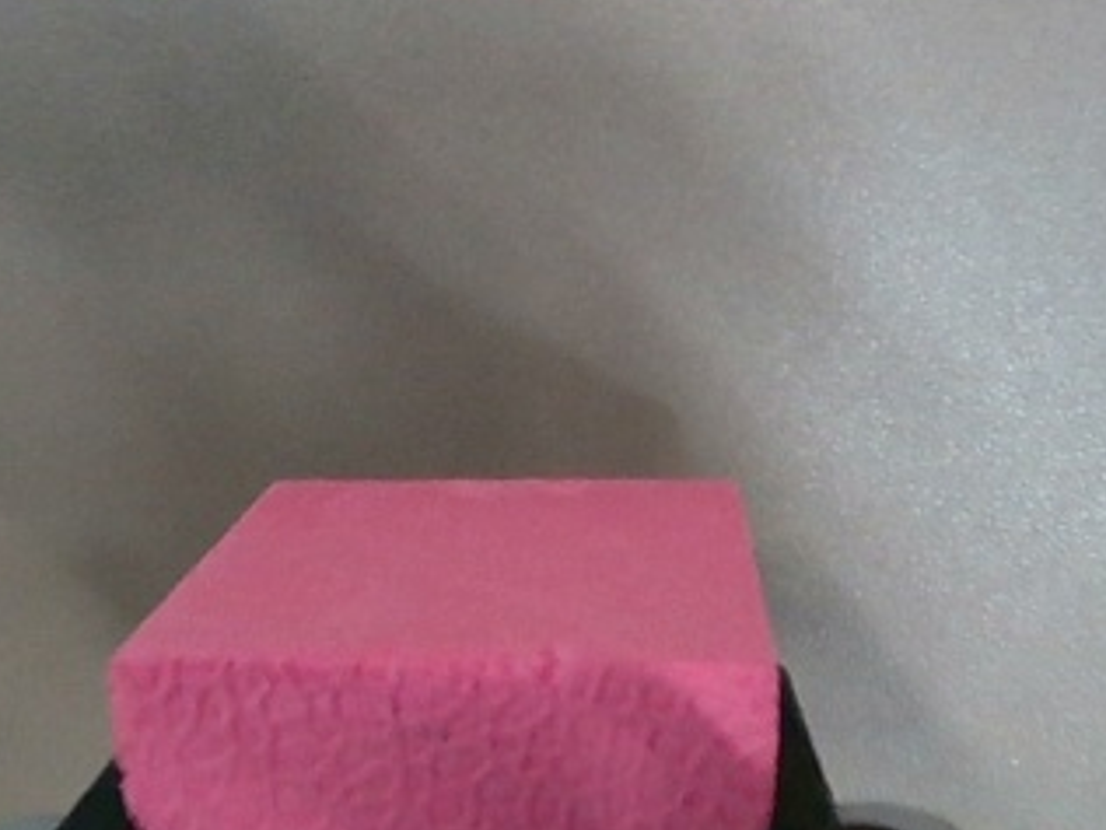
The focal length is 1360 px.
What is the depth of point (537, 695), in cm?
11.4
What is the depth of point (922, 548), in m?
0.201
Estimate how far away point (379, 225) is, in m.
0.205
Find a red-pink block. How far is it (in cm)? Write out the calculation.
Location: (446, 733)
Endpoints: (124, 773), (771, 773)
Size in the image = 771 − 124 = 647 px
Physical size ≈ 5.6 cm
Depth = focal length × physical size / size in the image = 1360 × 5.6 / 647 = 11.8 cm
